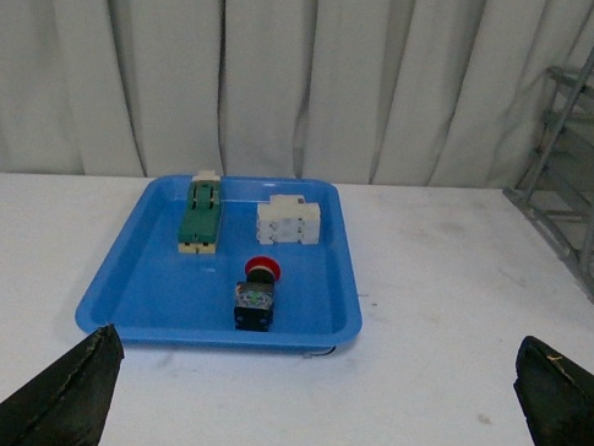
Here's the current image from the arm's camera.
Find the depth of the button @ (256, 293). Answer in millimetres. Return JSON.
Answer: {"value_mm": 465}
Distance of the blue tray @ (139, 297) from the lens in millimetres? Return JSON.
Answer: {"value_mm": 503}
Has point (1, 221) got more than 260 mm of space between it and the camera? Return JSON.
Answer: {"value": true}
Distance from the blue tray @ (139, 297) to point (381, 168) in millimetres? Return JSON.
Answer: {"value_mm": 405}
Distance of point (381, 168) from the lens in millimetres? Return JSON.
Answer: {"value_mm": 737}
